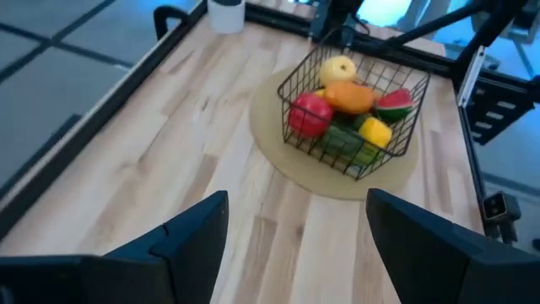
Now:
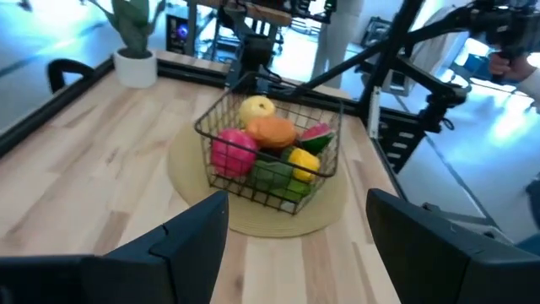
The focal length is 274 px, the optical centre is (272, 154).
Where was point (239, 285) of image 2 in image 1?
[299, 233]
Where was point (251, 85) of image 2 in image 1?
[335, 38]
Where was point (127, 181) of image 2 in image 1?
[217, 128]
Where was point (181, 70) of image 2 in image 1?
[267, 15]
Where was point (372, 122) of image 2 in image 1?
[465, 89]
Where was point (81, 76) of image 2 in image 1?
[180, 21]
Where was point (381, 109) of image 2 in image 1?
[482, 73]
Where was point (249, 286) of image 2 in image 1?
[307, 234]
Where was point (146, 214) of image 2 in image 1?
[231, 160]
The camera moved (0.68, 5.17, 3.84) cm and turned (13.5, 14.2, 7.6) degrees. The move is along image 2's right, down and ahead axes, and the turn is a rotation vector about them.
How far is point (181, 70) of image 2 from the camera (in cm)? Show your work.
Same point in image 1: (267, 15)
Lens distortion: small
Without the rotation = (267, 15) rotated by (-13.5, -14.2, -7.6) degrees = (187, 91)
Parallax in y = 91 - 70 = 21 px
Pixels from centre = 91 - 154 = -63 px
Depth = (focal length · move down - pixels from centre · move ahead) / parallax = (274 · 5.17 - (-63) · 3.84) / 21 = (1416.58 - (-241.92)) / 21 = 1658.5 / 21 = 79.0 cm
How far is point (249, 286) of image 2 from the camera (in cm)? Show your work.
Same point in image 1: (307, 234)
Lens distortion: small
Without the rotation = (307, 234) rotated by (-13.5, -14.2, -7.6) degrees = (255, 309)
Parallax in y = 309 - 286 = 23 px
Pixels from centre = 309 - 154 = 155 px
Depth = (focal length · move down - pixels from centre · move ahead) / parallax = (274 · 5.17 - 155 · 3.84) / 23 = (1416.58 - 595.2) / 23 = 821.38 / 23 = 35.7 cm
